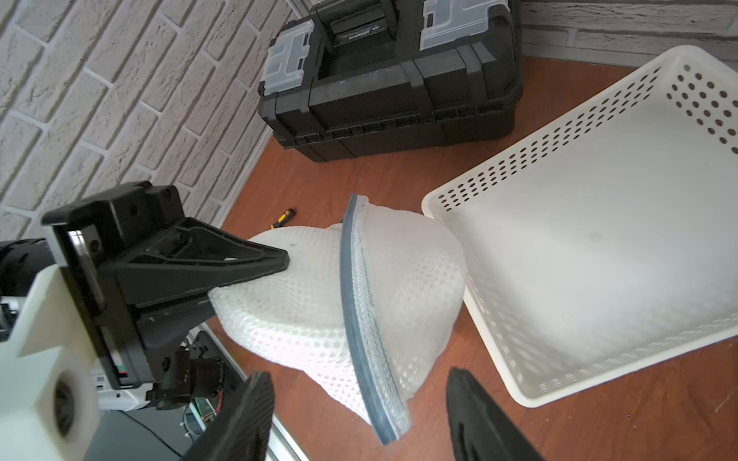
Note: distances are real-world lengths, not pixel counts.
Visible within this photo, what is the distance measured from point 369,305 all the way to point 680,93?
0.473 metres

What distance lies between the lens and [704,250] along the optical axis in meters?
0.350

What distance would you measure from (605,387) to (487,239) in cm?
20.2

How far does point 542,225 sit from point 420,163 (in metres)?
0.213

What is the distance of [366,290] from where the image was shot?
0.155 m

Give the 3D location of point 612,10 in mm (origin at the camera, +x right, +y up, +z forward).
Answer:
(341, 288, 424)

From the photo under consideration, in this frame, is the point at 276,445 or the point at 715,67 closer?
the point at 715,67

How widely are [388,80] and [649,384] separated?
44.4 cm

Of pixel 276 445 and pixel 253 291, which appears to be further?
pixel 276 445

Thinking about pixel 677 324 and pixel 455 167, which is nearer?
pixel 677 324

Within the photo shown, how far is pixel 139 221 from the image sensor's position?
181 mm

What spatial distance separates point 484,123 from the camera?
0.450m

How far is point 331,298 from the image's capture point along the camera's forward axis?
0.546ft

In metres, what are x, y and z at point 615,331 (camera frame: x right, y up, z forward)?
(0.284, -0.108, 0.366)

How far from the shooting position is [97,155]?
0.578m

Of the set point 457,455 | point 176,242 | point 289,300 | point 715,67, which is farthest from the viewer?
point 715,67

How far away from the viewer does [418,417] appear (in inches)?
17.04

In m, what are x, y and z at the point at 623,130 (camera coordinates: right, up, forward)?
(0.339, 0.125, 0.411)

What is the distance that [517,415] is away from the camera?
1.262 ft

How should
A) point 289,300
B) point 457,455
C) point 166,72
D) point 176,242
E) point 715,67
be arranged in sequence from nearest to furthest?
point 457,455 → point 289,300 → point 176,242 → point 715,67 → point 166,72

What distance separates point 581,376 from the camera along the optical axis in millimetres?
332

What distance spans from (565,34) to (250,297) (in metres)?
0.595

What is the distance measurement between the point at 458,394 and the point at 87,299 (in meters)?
0.187
